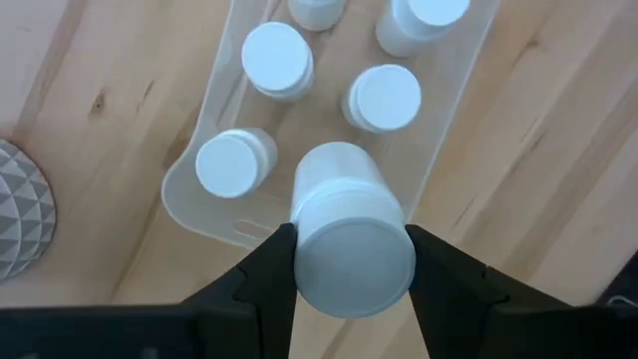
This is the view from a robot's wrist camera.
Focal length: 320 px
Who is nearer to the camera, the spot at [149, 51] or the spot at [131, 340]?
The spot at [131, 340]
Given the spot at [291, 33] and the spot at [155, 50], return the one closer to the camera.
The spot at [291, 33]
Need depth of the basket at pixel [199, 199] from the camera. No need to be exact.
10 in
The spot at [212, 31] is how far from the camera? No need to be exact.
9 in
